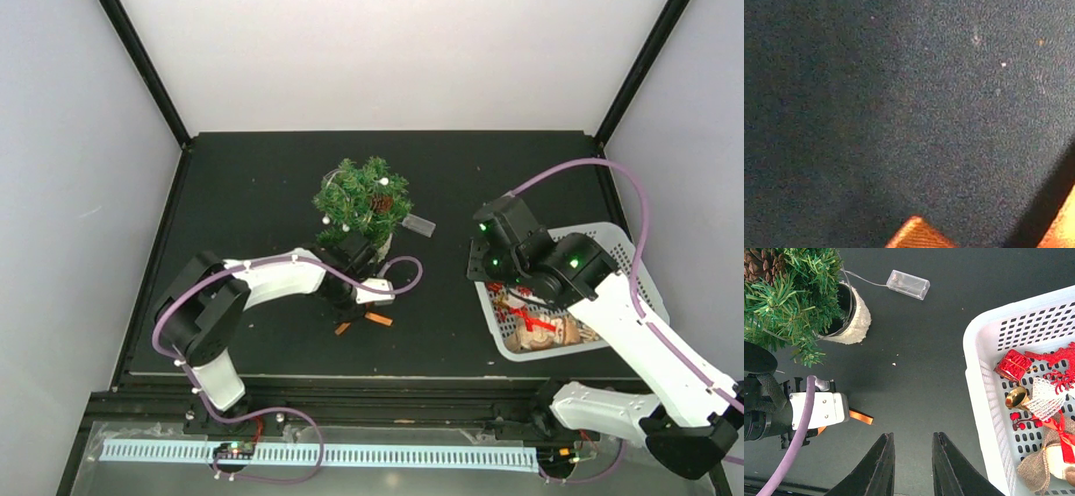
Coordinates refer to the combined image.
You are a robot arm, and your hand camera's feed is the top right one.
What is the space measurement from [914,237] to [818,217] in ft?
0.07

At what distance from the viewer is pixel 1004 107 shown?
3.40 inches

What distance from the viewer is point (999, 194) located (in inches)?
3.47

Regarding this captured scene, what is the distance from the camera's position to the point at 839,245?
0.310 ft

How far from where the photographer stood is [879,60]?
0.294ft

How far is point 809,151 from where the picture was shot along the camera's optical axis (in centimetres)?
9.4

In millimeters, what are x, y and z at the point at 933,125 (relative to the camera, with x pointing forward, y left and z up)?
(89, -4, 0)

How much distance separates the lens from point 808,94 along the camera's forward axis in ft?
0.30

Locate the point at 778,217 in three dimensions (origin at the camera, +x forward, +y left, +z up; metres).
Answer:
(0.096, 0.025, -0.018)

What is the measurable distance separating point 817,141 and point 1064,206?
4.6 cm

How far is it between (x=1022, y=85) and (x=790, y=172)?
45 mm

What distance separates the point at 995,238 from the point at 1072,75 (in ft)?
0.11

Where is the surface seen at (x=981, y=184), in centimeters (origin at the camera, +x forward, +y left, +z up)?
(8.8, -1.3, -1.1)

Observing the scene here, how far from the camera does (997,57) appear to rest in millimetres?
86

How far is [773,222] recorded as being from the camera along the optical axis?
96mm

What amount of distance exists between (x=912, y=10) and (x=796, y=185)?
1.51 inches

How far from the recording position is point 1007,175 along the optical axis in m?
0.09
